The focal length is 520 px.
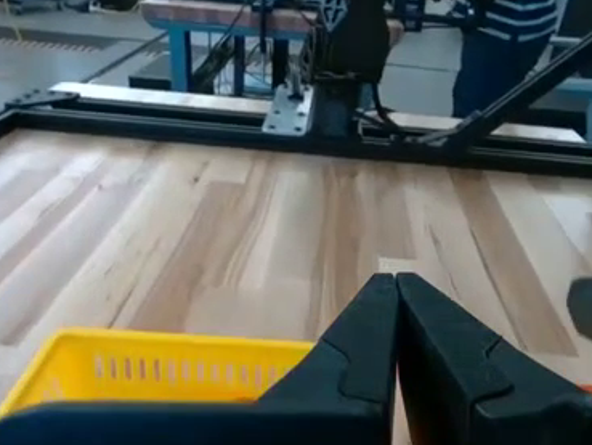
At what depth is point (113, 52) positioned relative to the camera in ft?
13.77

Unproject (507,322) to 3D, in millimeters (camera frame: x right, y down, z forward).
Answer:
(152, 71, 359)

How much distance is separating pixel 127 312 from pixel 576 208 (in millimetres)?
442

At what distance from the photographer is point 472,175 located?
0.58 m

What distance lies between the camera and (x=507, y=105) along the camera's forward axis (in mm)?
557

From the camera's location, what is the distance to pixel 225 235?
448mm

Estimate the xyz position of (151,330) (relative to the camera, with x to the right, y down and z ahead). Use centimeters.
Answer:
(-9.1, 6.9, 34.6)

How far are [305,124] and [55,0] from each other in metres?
5.36

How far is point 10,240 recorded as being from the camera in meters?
0.43

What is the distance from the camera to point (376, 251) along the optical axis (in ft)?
1.43

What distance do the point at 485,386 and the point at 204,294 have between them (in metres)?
0.33

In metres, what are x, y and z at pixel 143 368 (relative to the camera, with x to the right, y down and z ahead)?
(-0.073, 0.070, 0.262)

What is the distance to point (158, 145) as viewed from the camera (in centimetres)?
60.4

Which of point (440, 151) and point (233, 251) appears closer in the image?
point (233, 251)

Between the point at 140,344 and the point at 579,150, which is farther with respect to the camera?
the point at 579,150

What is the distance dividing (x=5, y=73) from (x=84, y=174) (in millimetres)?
3673

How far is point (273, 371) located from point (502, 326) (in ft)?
0.61

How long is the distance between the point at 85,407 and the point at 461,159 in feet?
1.97

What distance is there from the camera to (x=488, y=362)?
6.5cm

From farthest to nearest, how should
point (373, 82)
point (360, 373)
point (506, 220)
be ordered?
1. point (373, 82)
2. point (506, 220)
3. point (360, 373)

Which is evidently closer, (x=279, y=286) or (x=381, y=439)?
(x=381, y=439)

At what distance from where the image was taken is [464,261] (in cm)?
42.5

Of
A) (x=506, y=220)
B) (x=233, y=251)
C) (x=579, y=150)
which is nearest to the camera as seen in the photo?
(x=233, y=251)
